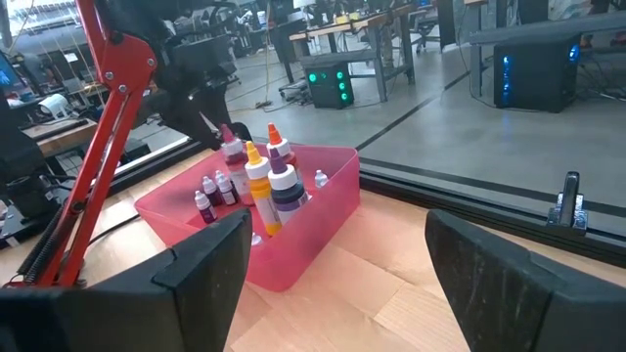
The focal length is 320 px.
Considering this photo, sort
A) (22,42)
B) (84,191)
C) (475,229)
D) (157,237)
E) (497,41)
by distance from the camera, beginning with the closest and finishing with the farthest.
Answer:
(475,229), (84,191), (157,237), (497,41), (22,42)

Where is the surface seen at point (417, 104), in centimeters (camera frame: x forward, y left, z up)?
(271.2, -89.1, 62.8)

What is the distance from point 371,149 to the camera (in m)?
2.258

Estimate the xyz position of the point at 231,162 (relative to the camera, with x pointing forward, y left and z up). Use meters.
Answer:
(0.424, 0.110, 0.019)

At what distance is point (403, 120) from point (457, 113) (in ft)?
1.325

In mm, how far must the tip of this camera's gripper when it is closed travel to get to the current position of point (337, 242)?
251

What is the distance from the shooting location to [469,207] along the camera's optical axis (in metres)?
0.327

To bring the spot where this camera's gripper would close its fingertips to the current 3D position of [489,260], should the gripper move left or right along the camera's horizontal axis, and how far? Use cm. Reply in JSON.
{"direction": "right", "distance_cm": 3.1}

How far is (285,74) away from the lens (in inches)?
144.70

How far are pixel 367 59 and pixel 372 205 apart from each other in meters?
2.650

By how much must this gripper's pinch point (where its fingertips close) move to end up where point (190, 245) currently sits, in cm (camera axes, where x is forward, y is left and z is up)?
(-3.6, 3.9, 0.3)

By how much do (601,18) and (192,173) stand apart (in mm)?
2482

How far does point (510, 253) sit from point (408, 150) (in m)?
2.142

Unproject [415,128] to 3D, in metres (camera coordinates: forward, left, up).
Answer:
(2.390, -0.769, 0.368)

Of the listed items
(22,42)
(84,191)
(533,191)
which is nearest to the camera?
(84,191)

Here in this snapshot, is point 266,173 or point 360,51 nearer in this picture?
point 266,173

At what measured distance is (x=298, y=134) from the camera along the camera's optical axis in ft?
8.903

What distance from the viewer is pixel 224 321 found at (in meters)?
0.081

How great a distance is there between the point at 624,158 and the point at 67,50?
4267 millimetres

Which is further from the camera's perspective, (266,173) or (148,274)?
(266,173)

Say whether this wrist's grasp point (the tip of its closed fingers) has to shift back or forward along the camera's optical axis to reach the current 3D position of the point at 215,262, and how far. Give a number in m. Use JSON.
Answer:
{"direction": "back", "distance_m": 0.037}

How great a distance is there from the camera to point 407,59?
3.052 m

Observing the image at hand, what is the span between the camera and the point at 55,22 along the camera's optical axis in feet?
10.065

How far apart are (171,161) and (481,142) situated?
1.870 meters

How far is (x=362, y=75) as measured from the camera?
3304mm

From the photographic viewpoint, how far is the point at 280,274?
293 mm

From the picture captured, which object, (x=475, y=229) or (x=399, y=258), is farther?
(x=399, y=258)
